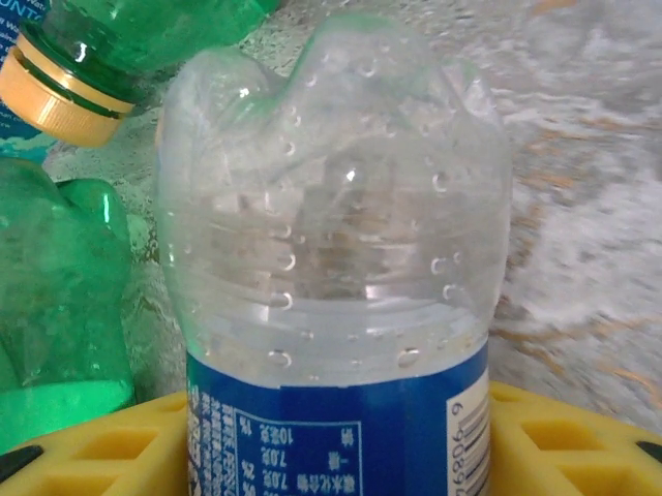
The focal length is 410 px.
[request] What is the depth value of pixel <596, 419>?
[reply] About 0.069 m
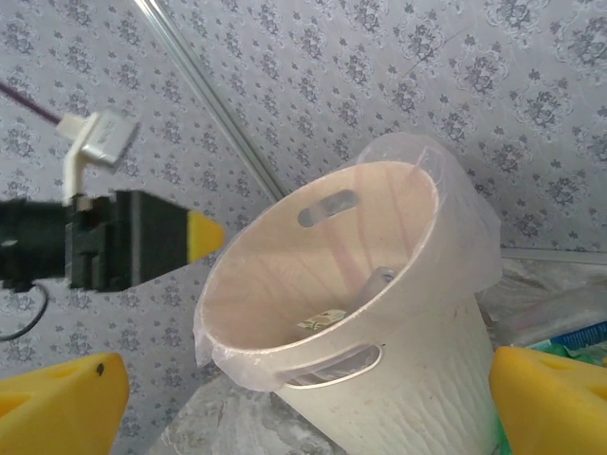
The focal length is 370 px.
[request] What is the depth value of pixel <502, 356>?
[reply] About 0.088 m
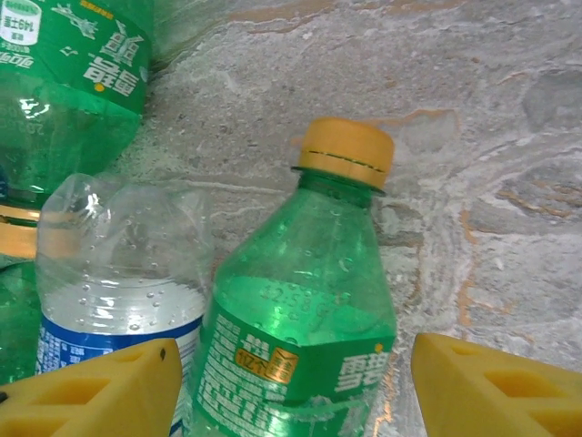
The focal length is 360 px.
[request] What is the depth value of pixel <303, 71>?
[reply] About 0.151 m
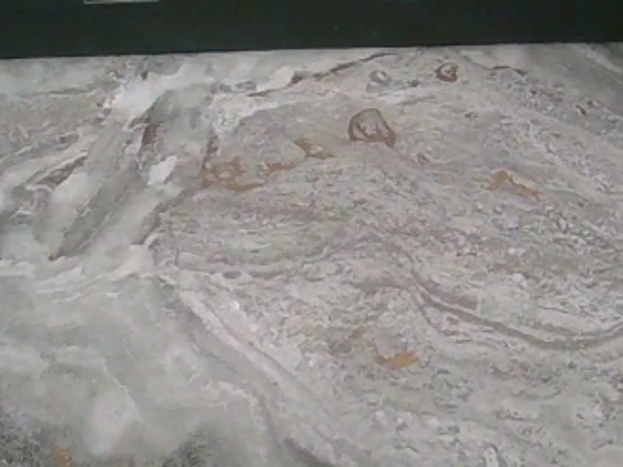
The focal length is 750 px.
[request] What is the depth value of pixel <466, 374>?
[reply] About 0.169 m
